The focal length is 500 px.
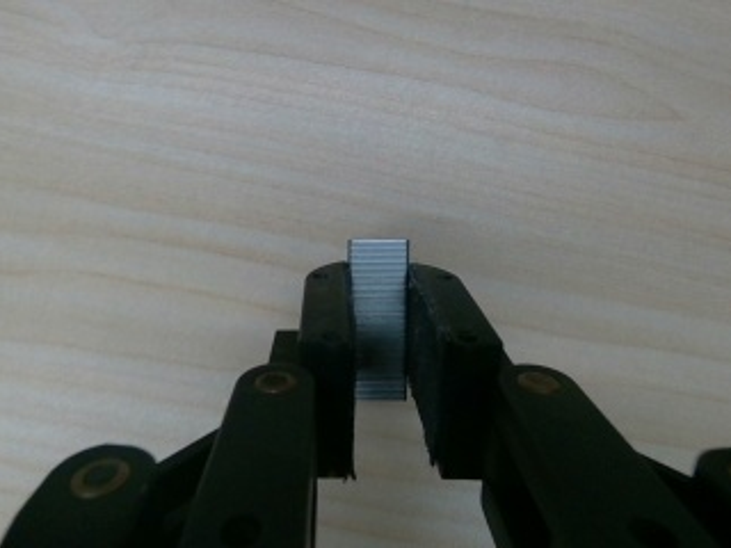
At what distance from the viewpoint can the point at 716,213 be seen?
0.418 feet

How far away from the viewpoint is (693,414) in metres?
0.128

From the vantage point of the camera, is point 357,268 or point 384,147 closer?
point 357,268

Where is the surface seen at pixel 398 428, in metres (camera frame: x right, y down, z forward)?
(0.008, 0.039, 0.126)

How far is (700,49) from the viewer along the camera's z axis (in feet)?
0.415

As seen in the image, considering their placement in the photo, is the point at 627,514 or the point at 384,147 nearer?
the point at 627,514

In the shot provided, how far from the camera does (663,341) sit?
5.03 inches

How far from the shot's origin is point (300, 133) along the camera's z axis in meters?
0.124

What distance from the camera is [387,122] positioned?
12.4cm

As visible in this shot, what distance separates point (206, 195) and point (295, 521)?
3.70 inches

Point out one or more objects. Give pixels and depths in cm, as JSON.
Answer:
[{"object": "staple strip", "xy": [378, 320], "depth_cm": 10.0}]

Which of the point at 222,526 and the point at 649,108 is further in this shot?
the point at 649,108

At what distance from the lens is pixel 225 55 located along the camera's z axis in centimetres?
12.3

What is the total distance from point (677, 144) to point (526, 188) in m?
0.039

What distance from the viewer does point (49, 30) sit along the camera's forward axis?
12.1cm

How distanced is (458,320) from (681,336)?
8.1 centimetres

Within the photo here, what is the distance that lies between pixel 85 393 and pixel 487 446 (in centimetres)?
10.2

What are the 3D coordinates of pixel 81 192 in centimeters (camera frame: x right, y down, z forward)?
(-7.3, -2.1, 12.2)
